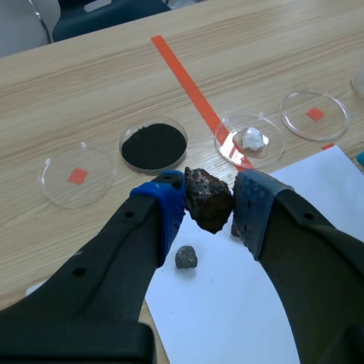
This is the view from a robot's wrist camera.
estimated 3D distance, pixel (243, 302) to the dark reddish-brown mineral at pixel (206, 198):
19.6 centimetres.
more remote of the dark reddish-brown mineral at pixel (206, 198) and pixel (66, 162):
Pixel (66, 162).
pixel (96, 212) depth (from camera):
34.7 centimetres.
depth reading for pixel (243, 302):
29.0 centimetres.
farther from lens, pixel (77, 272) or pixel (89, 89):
Pixel (89, 89).
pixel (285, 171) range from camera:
36.9 centimetres.
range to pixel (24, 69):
48.6 centimetres.
